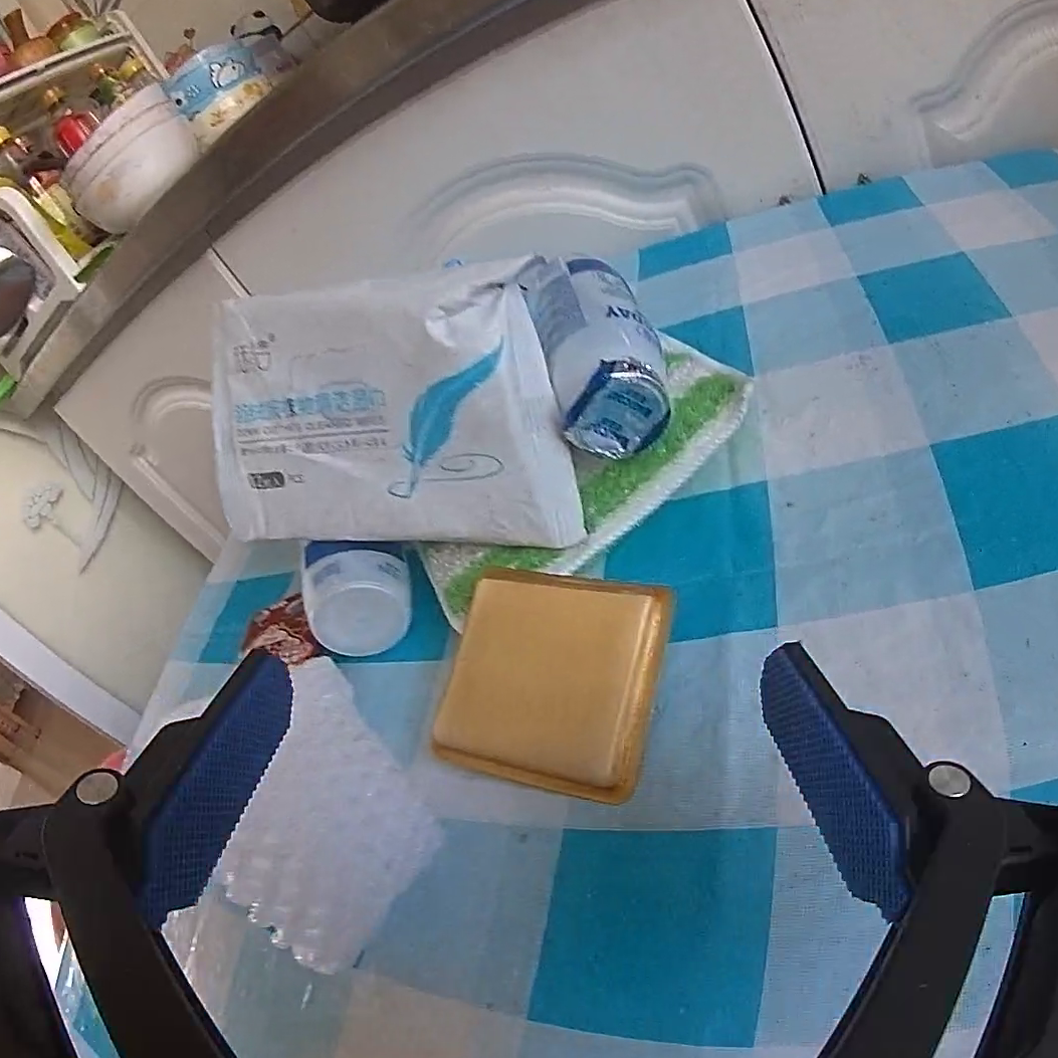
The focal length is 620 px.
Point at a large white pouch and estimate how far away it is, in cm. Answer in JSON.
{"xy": [390, 407], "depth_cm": 19.2}
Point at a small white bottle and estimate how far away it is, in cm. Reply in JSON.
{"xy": [357, 584], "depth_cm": 20.5}
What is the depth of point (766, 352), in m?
0.239
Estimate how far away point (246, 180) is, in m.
0.346
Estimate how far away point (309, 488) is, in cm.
21.2
